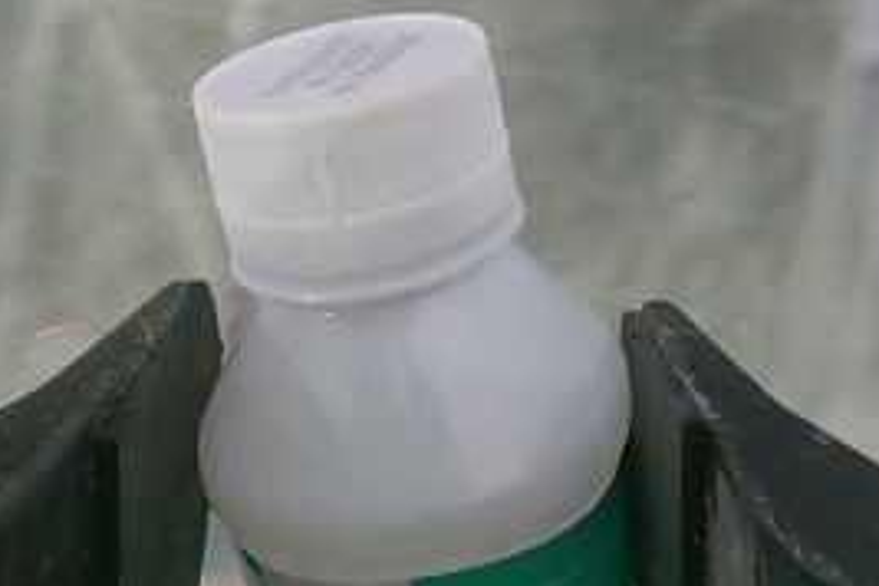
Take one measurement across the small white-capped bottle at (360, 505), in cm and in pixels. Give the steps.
True span ≈ 3.9 cm
Opposite edges: (219, 516), (619, 485)
Span in the image = √((619 - 219)² + (516 - 485)²) = 401 px
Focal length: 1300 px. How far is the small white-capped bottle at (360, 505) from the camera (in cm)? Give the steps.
Distance = focal length × true span / span in the image = 1300 × 3.9 / 401 = 12.6 cm
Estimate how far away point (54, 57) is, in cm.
31.4
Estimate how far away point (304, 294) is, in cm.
12.1
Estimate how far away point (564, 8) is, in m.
0.279
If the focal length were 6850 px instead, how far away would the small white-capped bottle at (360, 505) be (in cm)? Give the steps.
Distance = focal length × true span / span in the image = 6850 × 3.9 / 401 = 66.6 cm
